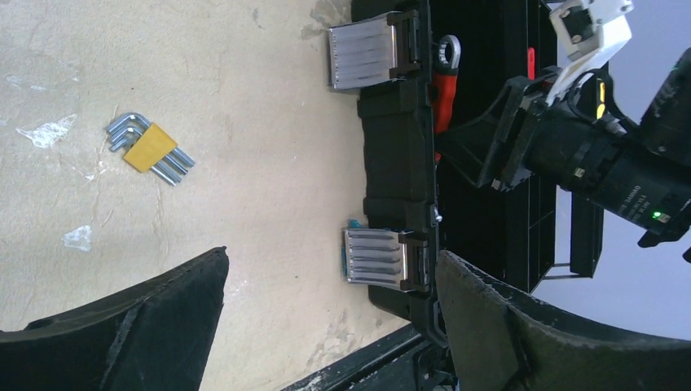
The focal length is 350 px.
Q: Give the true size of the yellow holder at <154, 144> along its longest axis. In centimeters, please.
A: approx. 3.4cm
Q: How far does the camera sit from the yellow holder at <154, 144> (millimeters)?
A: approx. 261mm
